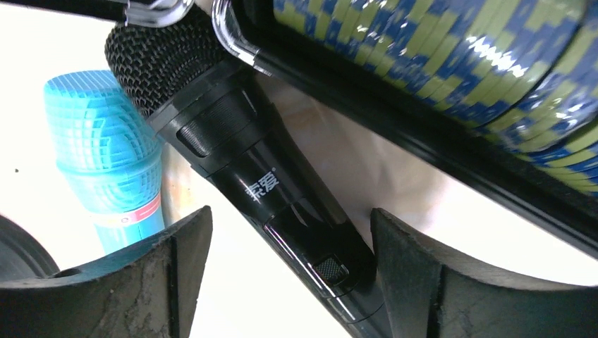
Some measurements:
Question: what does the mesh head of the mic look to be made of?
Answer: metal mesh

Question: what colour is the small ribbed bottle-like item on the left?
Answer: It's light blue with a pinkish-red band.

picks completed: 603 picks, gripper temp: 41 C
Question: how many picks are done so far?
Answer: 603 picks are done so far.

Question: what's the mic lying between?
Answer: the blue bottle-like item and the case of round chips

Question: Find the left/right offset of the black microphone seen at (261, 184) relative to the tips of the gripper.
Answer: Left: 10 mm.

